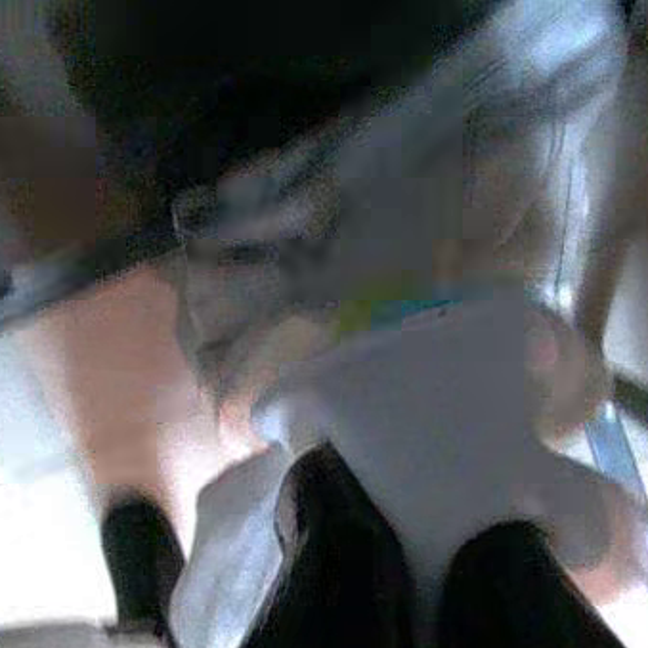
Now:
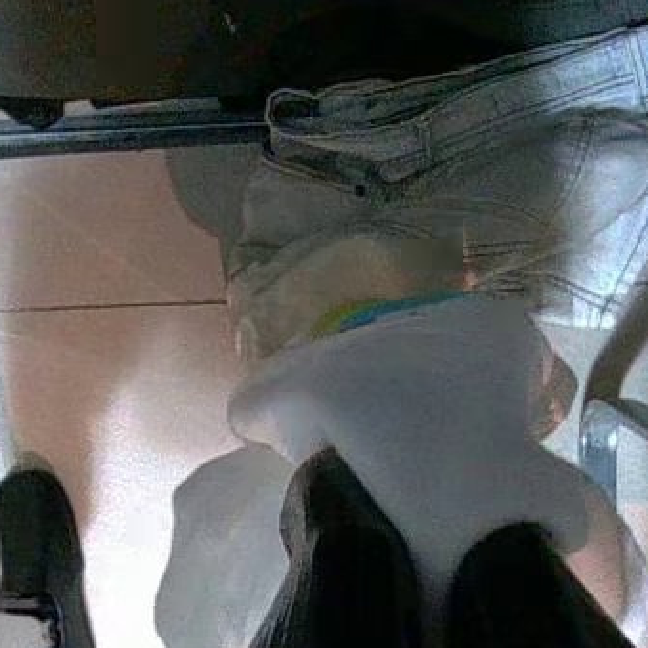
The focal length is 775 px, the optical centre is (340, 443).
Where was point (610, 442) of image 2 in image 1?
[612, 415]
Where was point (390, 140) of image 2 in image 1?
[295, 206]
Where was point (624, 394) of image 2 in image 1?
[607, 358]
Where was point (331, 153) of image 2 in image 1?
[248, 237]
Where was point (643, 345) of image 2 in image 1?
[609, 304]
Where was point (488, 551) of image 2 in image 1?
on the gripper
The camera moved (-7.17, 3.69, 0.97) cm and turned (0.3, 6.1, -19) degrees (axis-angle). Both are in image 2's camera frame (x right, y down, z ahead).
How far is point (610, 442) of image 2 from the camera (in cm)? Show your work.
In image 1: (612, 415)
Lens distortion: small
Without the rotation = (612, 415) rotated by (-0.3, -6.1, 19) degrees = (518, 494)
Parallax in x = 518 - 610 = -92 px
Pixels from centre = 518 - 340 = 178 px
Depth = (focal length * move right - pixels from centre * move ahead) / parallax = (775 * (-7.17) - 178 * 0.97) / (-92) = (-5556.75 - 172.66) / (-92) = -5729.41 / (-92) = 62.3 cm
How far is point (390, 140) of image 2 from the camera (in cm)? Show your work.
In image 1: (295, 206)
Lens distortion: small
Without the rotation = (295, 206) rotated by (-0.3, -6.1, 19) degrees = (293, 194)
Parallax in x = 293 - 390 = -97 px
Pixels from centre = 293 - 340 = -47 px
Depth = (focal length * move right - pixels from centre * move ahead) / parallax = (775 * (-7.17) - (-47) * 0.97) / (-97) = (-5556.75 - (-45.59)) / (-97) = -5511.16 / (-97) = 56.8 cm
